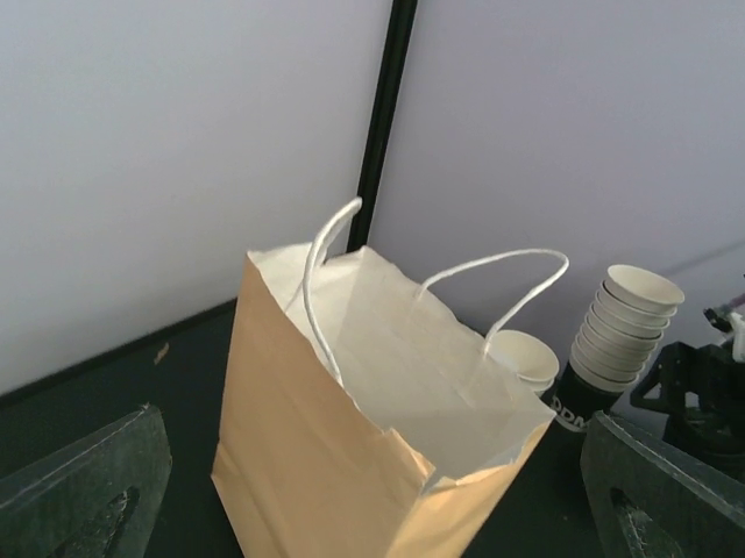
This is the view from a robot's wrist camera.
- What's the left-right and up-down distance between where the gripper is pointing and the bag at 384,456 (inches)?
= 0 to the right, 4 down
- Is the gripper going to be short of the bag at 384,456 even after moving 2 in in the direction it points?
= Yes
